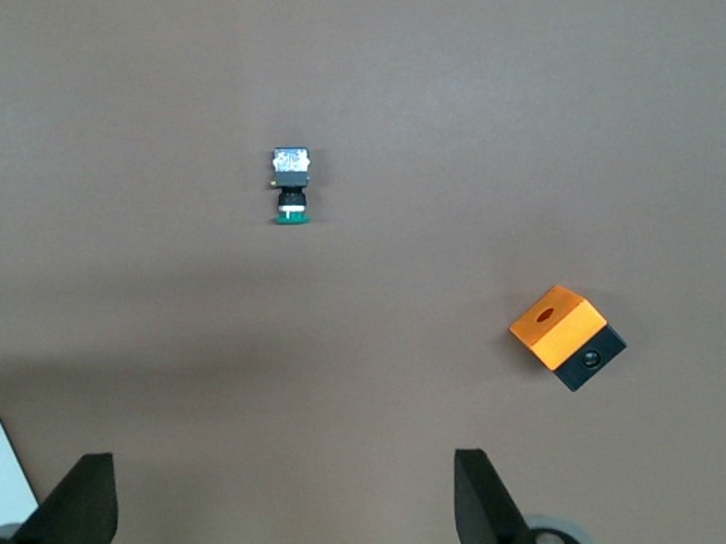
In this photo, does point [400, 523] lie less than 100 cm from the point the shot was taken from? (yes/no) yes
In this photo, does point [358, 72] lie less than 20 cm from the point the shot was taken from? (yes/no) no
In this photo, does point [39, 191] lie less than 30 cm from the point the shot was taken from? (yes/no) no
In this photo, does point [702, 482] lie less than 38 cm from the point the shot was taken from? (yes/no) no
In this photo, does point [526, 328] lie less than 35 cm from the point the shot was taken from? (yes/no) no
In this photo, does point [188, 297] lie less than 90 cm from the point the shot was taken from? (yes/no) yes
